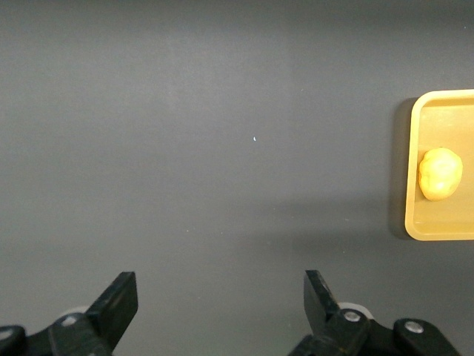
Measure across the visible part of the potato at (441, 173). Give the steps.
Real span ≈ 8.6 cm
Endpoints: (441, 147), (441, 199)
Span in pixels = 199 − 147 = 52 px
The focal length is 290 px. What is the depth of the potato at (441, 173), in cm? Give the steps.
Distance = focal length × real span / span in pixels = 290 × 8.6 / 52 = 48.0 cm
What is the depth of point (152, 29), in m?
0.499
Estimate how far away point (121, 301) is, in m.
0.130
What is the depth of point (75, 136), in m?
0.534
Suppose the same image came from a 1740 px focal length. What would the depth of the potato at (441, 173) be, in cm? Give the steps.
Distance = focal length × real span / span in pixels = 1740 × 8.6 / 52 = 287.8 cm
